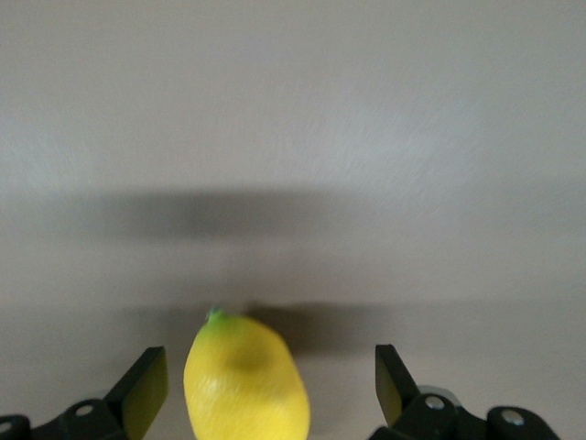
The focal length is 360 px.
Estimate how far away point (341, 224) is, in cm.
20.4
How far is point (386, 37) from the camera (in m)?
0.192
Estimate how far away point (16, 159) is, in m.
0.205
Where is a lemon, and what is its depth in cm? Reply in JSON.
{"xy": [244, 390], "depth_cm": 15.8}
